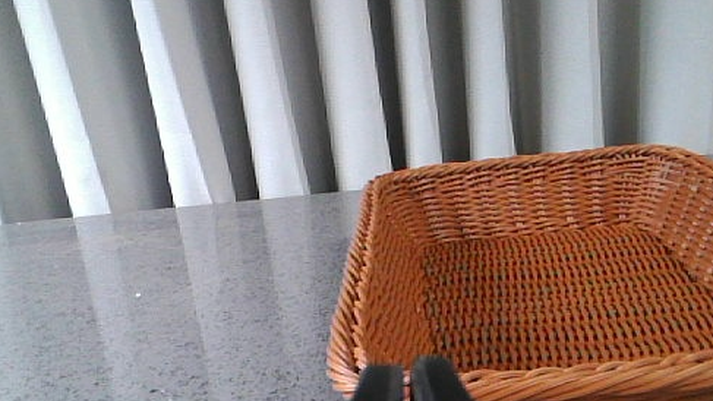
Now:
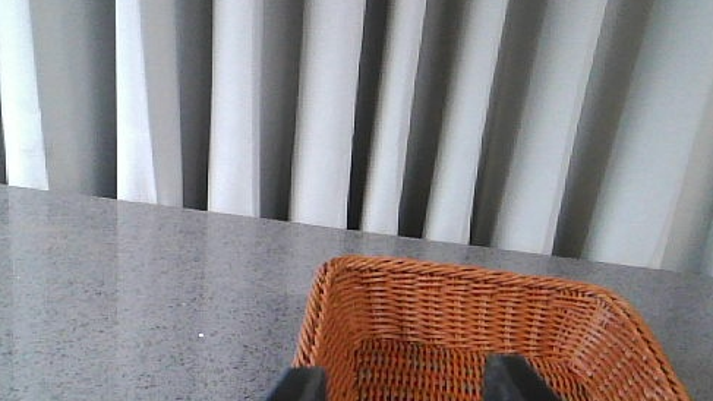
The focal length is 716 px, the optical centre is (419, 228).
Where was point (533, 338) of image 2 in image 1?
[596, 210]
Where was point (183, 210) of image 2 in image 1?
[237, 203]
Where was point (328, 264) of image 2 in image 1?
[374, 180]
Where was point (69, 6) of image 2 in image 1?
[95, 33]
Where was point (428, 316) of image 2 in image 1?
[484, 212]
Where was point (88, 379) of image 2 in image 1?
[169, 324]
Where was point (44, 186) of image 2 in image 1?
[106, 210]
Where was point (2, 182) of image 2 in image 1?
[67, 216]
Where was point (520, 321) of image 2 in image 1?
[578, 196]
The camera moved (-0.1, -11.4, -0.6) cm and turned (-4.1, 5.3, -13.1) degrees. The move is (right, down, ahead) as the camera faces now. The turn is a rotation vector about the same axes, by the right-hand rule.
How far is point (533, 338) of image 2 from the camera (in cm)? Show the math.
Same point in image 1: (596, 210)
Lens distortion: small
With the camera's turn undone = (596, 210) rotated by (4.1, -5.3, 13.1) degrees = (533, 192)
Disparity in y = 192 - 338 = -146 px
Pixels from centre = 192 - 228 = -36 px
Depth = (focal length * move down - pixels from centre * move ahead) / disparity = (716 * (-11.4) - (-36) * (-0.6)) / (-146) = (-8162.4 - 21.6) / (-146) = -8184 / (-146) = 56.1 cm
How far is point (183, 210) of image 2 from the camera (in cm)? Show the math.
Same point in image 1: (237, 203)
Lens distortion: small
With the camera's turn undone = (237, 203) rotated by (4.1, -5.3, 13.1) degrees = (180, 101)
Disparity in y = 101 - 210 = -109 px
Pixels from centre = 101 - 228 = -127 px
Depth = (focal length * move down - pixels from centre * move ahead) / disparity = (716 * (-11.4) - (-127) * (-0.6)) / (-109) = (-8162.4 - 76.2) / (-109) = -8238.6 / (-109) = 75.6 cm
